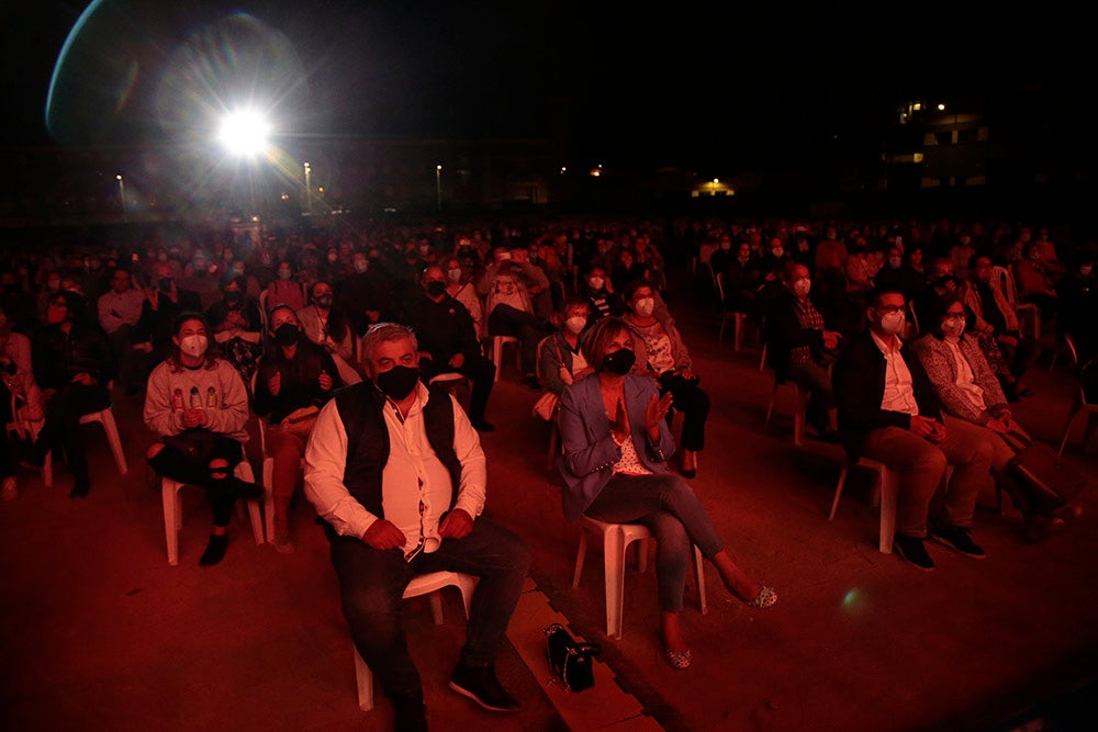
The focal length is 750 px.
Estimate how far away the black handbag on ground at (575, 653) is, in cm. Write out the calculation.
Edge pixels: (569, 630), (569, 691)
True span ≈ 27.0 cm
Span in pixels = 691 − 630 = 61 px
Distance from the camera = focal length × true span / span in pixels = 750 × 27.0 / 61 = 332.0 cm
